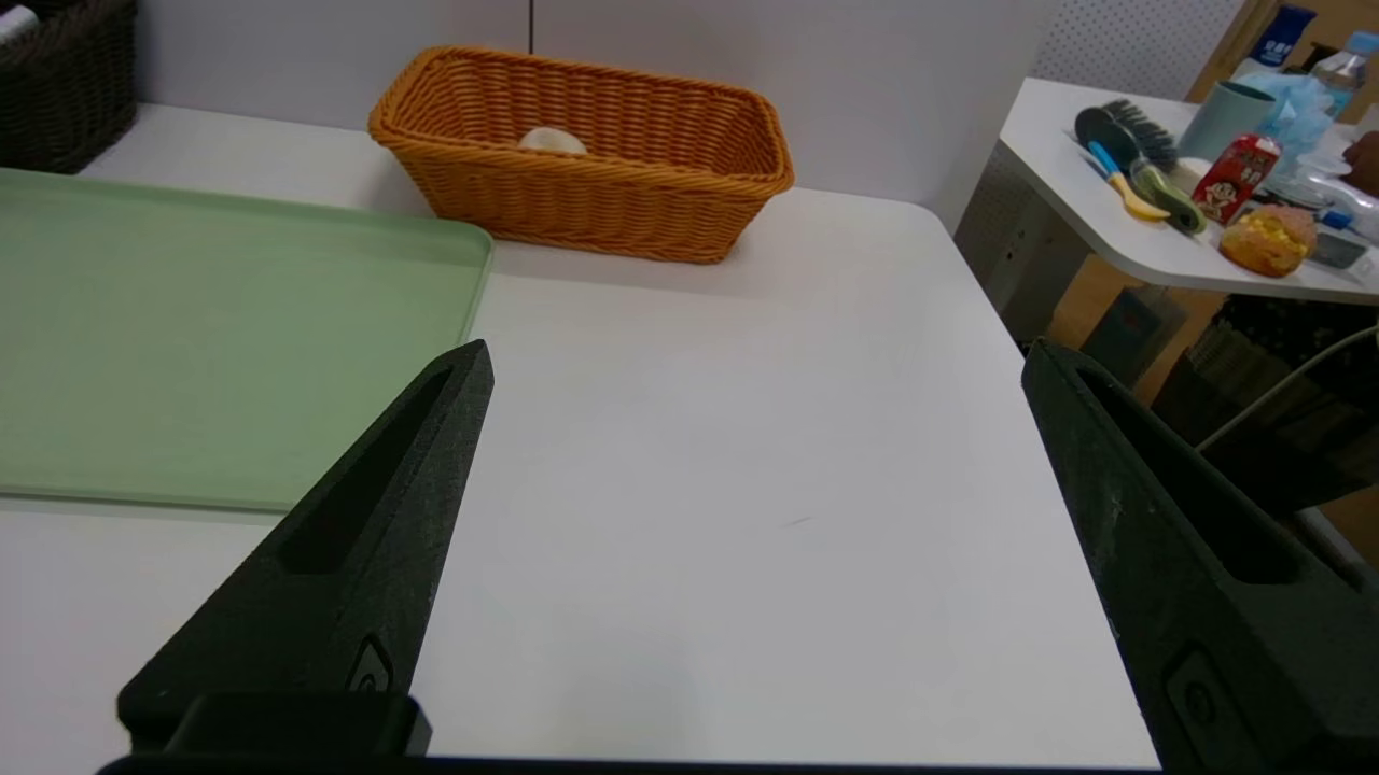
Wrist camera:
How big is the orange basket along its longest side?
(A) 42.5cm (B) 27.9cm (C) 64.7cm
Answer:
(B)
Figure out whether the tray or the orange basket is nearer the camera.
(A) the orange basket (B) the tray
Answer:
(B)
